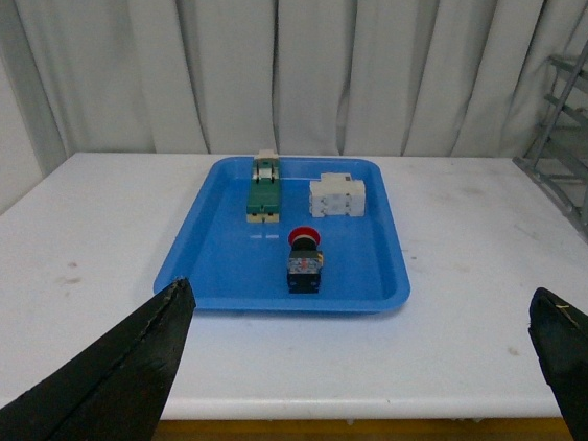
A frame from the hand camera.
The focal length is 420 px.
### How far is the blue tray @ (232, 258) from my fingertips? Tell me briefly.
Looks like 0.44 m.

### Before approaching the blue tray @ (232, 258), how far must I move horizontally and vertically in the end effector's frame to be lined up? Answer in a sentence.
It's 0.11 m left and 0.26 m down in the gripper's frame.

